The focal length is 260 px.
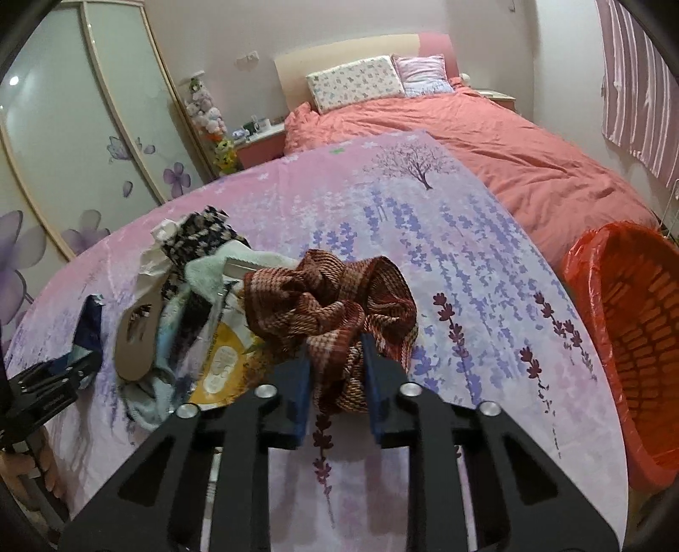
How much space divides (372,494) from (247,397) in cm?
7.8

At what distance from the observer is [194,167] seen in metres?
1.842

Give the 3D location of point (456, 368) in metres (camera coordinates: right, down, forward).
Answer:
(0.061, 0.048, 0.122)

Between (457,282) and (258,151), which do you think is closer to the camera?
(457,282)

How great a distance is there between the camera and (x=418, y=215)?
21.3 centimetres

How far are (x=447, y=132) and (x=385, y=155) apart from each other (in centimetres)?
95.0

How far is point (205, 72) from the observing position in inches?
56.55

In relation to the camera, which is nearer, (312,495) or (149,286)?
(312,495)

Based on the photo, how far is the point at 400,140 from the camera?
1.119ft

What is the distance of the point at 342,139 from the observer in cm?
112.3

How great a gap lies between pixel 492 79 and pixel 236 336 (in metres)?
2.868

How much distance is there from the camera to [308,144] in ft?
3.869

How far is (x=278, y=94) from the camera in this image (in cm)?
170.2

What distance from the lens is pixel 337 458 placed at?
10.4 cm

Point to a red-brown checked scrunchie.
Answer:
(331,301)

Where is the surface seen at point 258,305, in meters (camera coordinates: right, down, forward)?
(-0.039, 0.014, 0.123)

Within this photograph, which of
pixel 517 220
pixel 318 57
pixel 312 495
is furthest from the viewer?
pixel 318 57

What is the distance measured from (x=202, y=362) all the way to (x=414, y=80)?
7.137 ft
